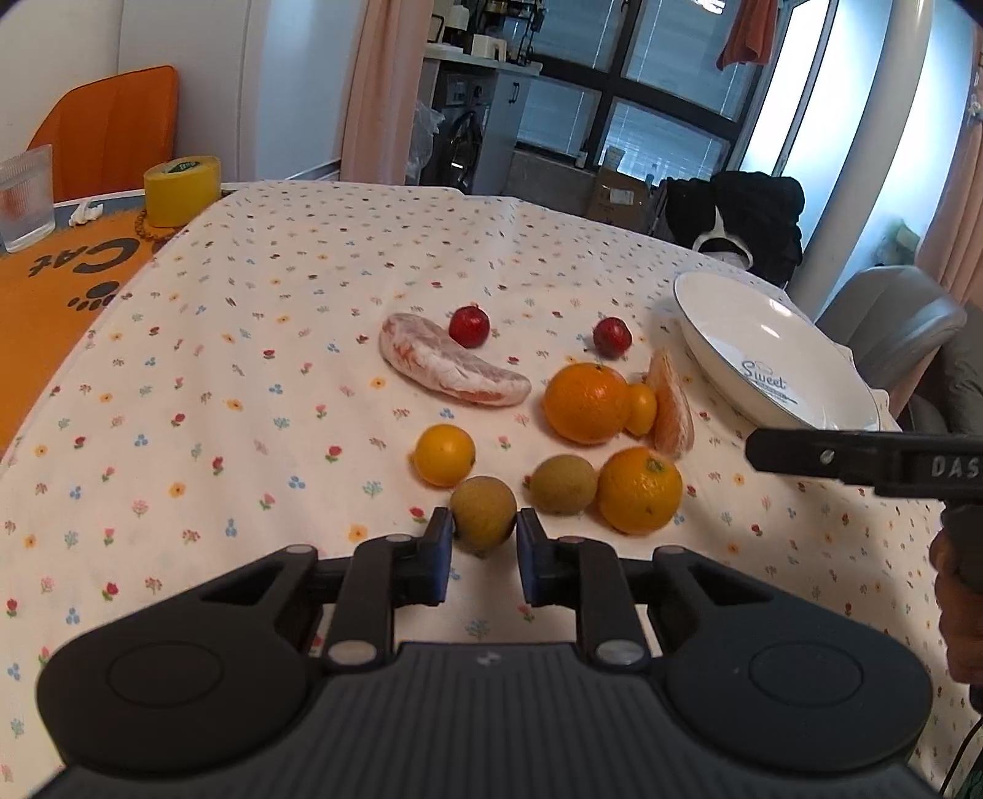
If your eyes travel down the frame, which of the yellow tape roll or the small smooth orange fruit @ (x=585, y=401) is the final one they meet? the small smooth orange fruit
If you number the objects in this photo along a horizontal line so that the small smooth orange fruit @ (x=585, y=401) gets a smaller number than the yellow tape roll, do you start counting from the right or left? right
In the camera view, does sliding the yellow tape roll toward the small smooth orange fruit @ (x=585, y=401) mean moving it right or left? right
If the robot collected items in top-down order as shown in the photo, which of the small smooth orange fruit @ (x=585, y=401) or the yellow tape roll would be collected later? the small smooth orange fruit
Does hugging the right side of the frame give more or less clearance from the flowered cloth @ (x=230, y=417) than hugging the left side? more
